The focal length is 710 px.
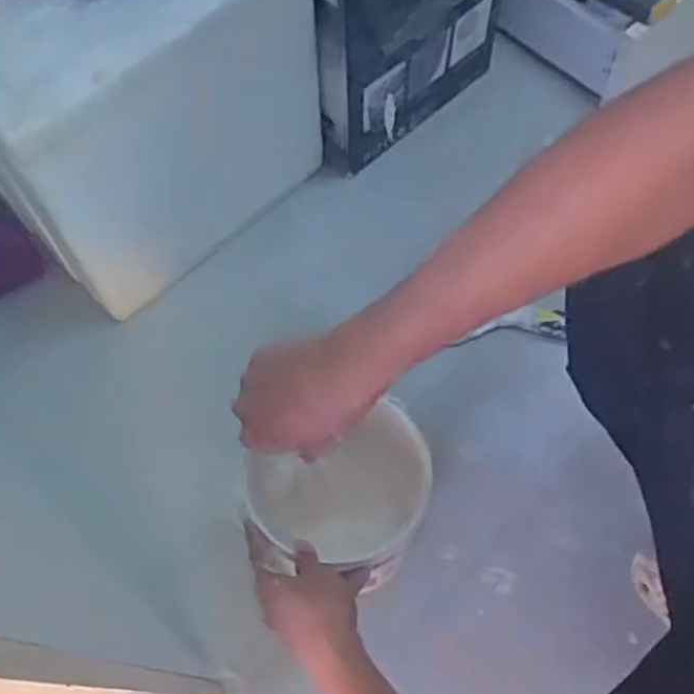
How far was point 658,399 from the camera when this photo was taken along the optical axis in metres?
0.512

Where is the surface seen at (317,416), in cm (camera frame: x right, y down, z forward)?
(-2.1, 5.3, 49.8)

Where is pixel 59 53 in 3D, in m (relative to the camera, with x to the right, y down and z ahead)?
(-0.271, -0.266, 0.732)

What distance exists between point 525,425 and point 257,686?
0.436 m

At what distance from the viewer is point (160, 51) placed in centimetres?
75.0

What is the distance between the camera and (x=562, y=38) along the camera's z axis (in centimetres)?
104.0

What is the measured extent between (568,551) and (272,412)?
44.3cm

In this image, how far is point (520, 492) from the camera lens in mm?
797

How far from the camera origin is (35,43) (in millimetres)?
738

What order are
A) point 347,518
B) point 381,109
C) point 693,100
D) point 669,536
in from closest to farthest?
1. point 693,100
2. point 669,536
3. point 347,518
4. point 381,109

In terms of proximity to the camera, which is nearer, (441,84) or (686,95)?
(686,95)

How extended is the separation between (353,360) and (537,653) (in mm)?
459

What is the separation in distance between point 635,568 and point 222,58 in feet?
2.320

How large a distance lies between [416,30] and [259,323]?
1.329 ft

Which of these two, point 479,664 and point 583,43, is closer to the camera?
point 479,664

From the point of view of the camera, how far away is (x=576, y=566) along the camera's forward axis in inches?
30.32

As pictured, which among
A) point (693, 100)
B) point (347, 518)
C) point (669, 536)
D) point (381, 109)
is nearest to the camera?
point (693, 100)

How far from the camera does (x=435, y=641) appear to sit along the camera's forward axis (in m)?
0.736

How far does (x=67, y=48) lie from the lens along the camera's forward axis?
73.3 cm

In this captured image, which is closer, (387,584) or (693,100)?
(693,100)

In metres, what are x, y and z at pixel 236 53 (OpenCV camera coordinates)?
(-0.116, -0.298, 0.816)

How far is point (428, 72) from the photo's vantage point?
98.7 cm

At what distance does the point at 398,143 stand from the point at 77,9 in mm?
423
